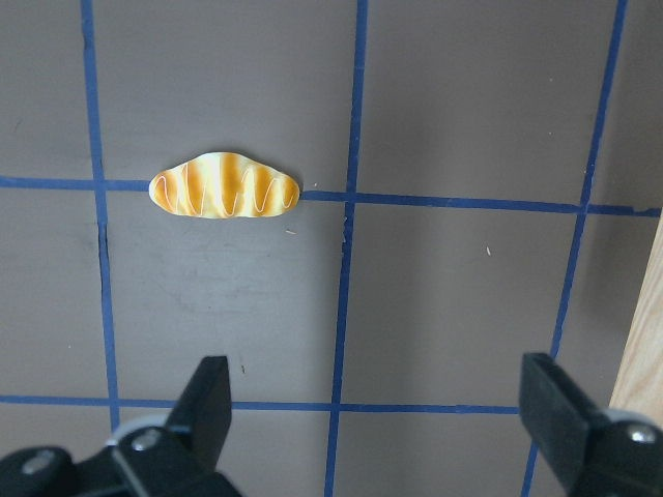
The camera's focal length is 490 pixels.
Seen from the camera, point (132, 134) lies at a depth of 0.44 m.
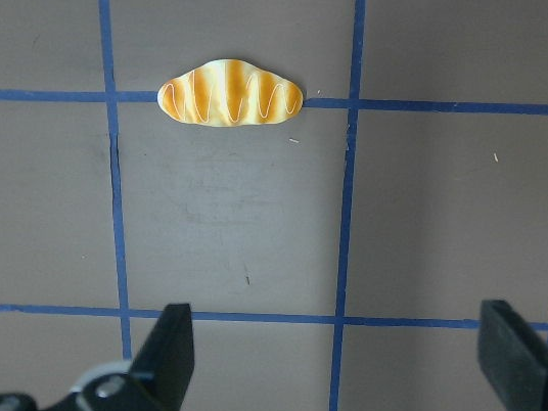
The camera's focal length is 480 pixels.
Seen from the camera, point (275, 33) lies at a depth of 0.45 m.
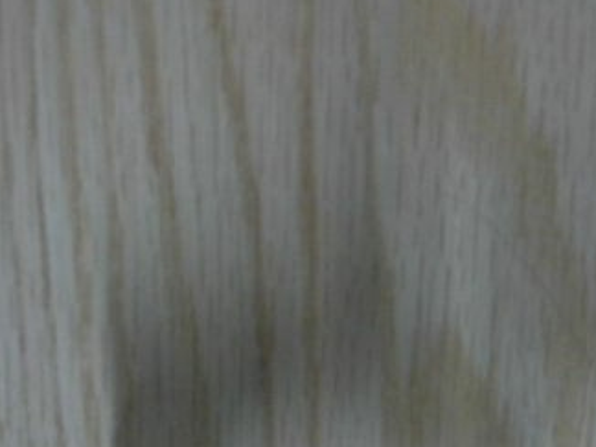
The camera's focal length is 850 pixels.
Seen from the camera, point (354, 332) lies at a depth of 0.15 m.
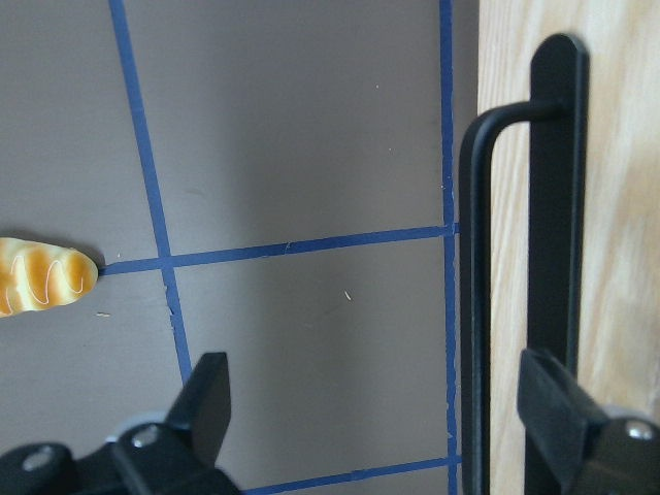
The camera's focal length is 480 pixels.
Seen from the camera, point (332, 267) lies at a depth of 0.41 m.
